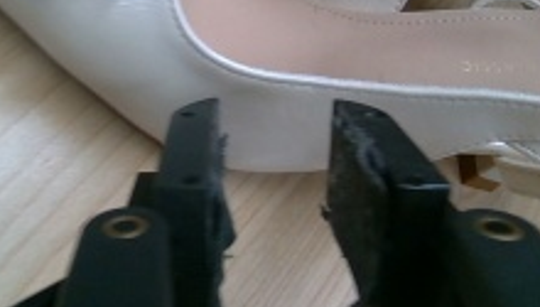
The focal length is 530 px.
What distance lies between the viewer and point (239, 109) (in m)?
0.121

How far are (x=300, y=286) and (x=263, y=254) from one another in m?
0.014

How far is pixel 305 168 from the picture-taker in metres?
0.140

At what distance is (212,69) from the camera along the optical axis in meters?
0.112

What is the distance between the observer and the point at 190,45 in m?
0.116

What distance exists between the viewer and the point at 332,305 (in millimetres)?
157

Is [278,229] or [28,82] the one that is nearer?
[28,82]

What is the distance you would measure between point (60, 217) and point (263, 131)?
0.054 metres

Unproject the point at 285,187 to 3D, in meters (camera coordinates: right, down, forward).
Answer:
(0.004, 0.010, 0.162)

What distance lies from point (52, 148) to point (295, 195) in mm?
72

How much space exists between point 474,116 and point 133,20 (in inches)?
3.08

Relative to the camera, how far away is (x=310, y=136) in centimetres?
12.8

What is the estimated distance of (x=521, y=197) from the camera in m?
0.216

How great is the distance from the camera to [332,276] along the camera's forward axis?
0.526ft

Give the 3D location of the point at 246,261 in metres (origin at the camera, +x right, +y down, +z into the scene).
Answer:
(-0.007, 0.030, 0.148)

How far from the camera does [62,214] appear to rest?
12.6cm

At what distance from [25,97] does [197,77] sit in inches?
1.96

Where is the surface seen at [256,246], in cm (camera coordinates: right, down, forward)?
(-0.4, 2.6, 15.1)
